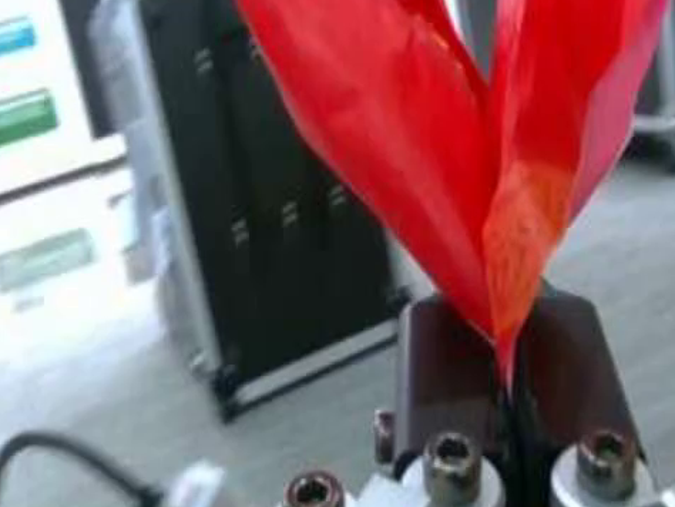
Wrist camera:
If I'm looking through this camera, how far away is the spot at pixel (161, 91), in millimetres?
1370 mm
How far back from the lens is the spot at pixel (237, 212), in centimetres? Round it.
143 cm
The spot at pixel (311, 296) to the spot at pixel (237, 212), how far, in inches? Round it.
8 in
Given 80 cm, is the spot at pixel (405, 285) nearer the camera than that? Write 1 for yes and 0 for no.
0
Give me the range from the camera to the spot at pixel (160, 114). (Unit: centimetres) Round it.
137 cm
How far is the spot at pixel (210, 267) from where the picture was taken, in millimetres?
1434 mm
